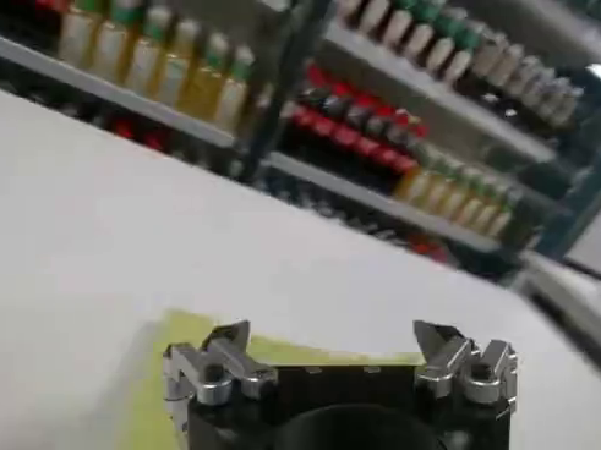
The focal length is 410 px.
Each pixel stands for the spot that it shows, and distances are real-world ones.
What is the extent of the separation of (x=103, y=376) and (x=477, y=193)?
1.303 meters

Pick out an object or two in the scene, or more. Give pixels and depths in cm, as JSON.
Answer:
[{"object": "T-shirt", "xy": [148, 410], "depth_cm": 23.5}]

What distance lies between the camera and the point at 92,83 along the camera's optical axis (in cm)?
93.8

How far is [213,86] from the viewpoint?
103.1 centimetres

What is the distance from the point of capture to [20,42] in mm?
884

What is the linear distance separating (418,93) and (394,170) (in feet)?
1.209

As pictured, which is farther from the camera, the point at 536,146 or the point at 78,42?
the point at 536,146

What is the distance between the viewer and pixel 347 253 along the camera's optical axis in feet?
1.893

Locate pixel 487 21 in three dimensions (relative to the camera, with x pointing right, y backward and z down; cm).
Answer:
(62.8, -133.6, -68.2)

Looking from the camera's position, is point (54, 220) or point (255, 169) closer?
point (54, 220)

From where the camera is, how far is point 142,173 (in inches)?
19.50

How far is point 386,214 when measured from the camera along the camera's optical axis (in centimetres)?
147.4

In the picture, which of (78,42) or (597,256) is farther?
(597,256)

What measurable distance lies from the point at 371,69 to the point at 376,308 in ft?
3.423

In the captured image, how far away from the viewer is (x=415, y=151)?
122.0 cm

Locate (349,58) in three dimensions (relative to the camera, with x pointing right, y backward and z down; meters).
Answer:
(0.156, -1.278, -0.528)

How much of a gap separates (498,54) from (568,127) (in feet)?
1.253

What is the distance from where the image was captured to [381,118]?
116.9cm
